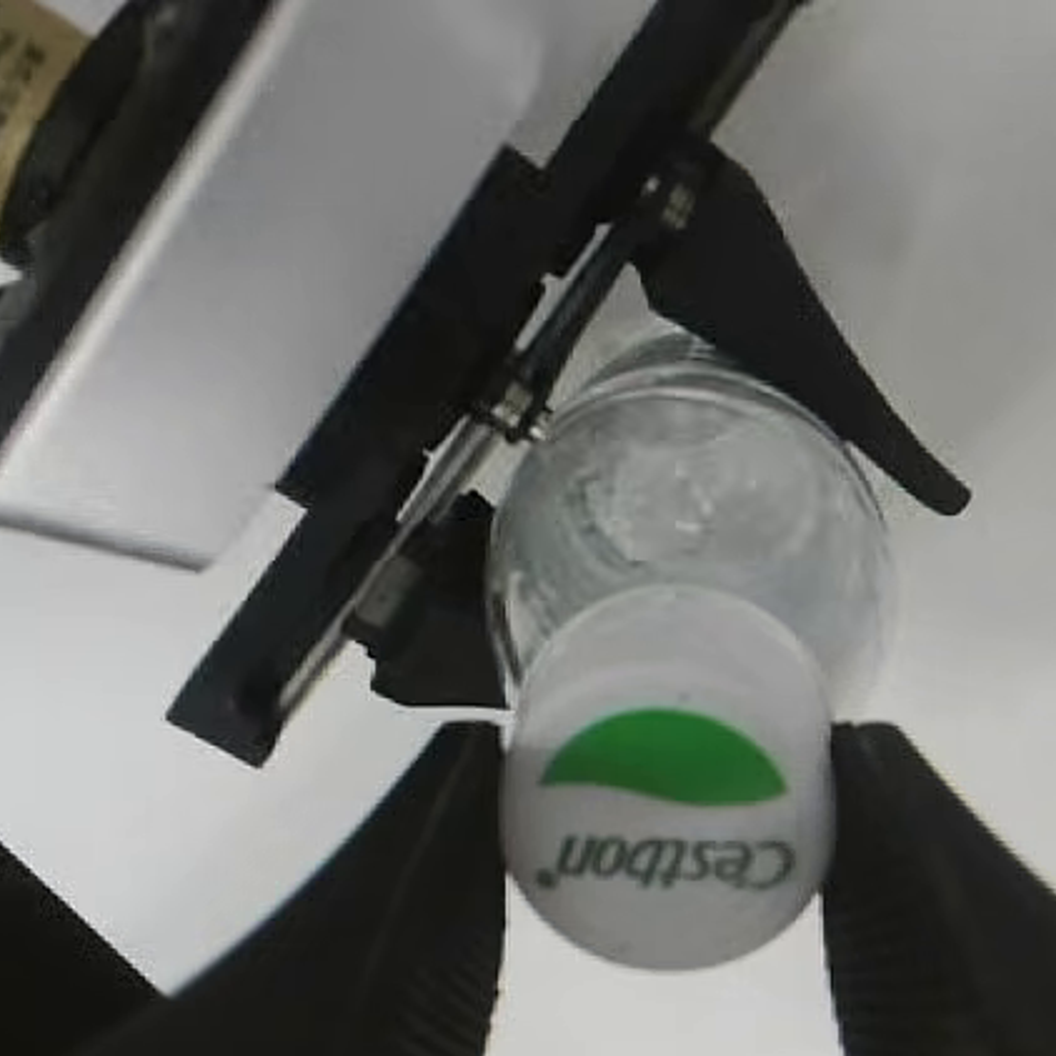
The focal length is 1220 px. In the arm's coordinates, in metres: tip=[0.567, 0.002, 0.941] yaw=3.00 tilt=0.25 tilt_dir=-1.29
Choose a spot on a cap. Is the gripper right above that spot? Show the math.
Cap: pixel (656, 807)
Where the gripper would land: (669, 812)
Gap right in the picture ~ -0.001 m
Gap up in the picture ~ 0.005 m
Picture right, in the arm's axes = (cos(yaw), sin(yaw)) = (cos(3.00), sin(3.00)) = (-0.990, 0.141)
Picture up, in the arm's axes = (-sin(yaw), cos(yaw)) = (-0.141, -0.990)
Move = gap right * picture right + gap up * picture up = -0.001 * (-0.990, 0.141) + 0.005 * (-0.141, -0.990) = (0.000, -0.005) m
Goal = tip + move = (0.567, 0.002) + (0.000, -0.005) = (0.567, -0.003) m
Length of the move = sqrt(0.000**2 + (-0.005)**2) = 0.005 m
Lined up (within 0.02 m)? 0.005 < 0.02, so yes
